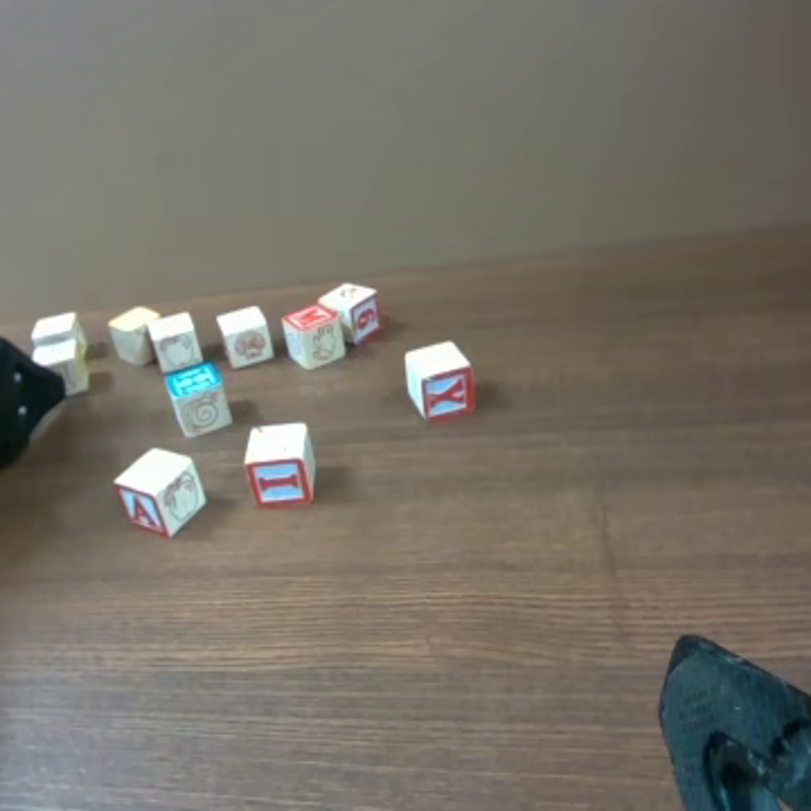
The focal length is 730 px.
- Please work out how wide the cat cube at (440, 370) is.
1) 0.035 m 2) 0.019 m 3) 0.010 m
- 1) 0.035 m
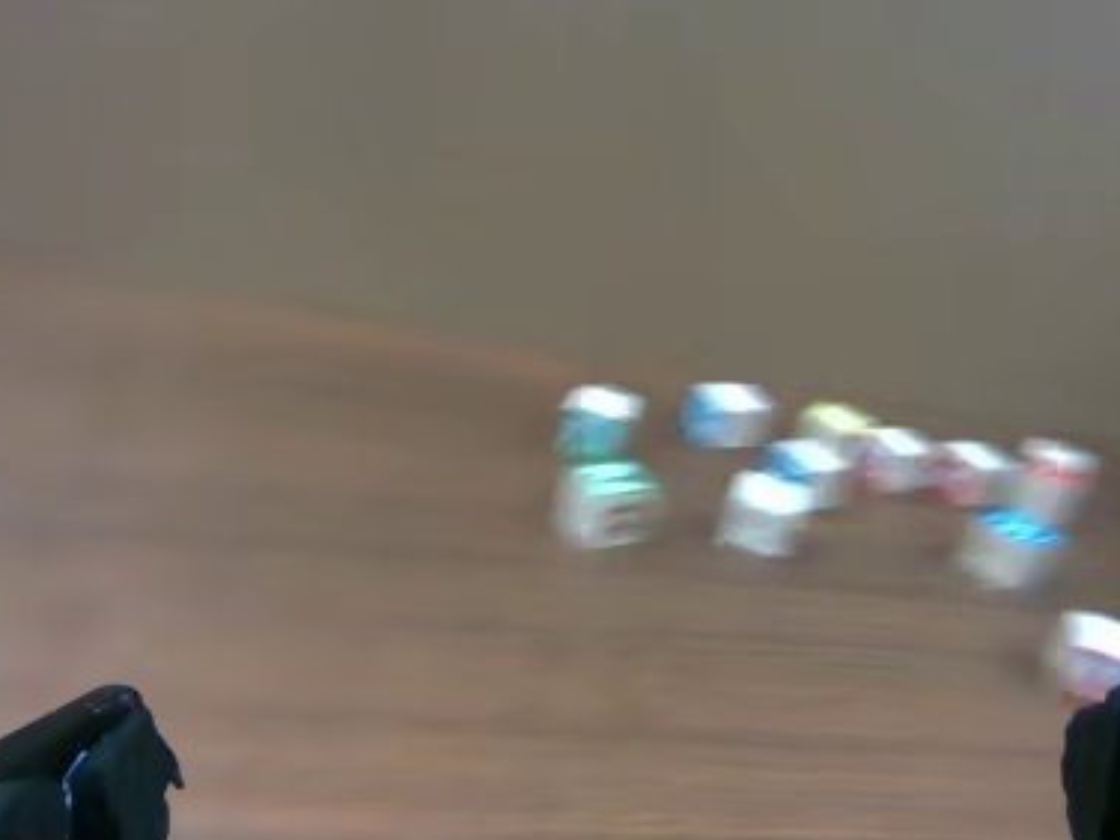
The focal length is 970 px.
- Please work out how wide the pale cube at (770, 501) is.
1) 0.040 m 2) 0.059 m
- 1) 0.040 m
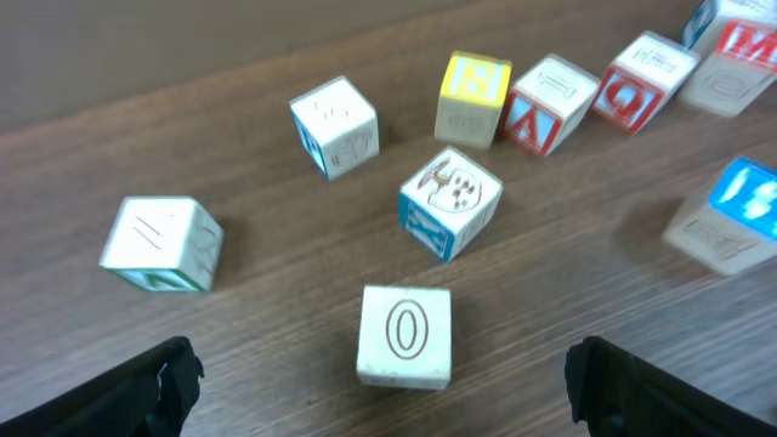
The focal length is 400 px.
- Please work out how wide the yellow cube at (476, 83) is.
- 0.028 m.
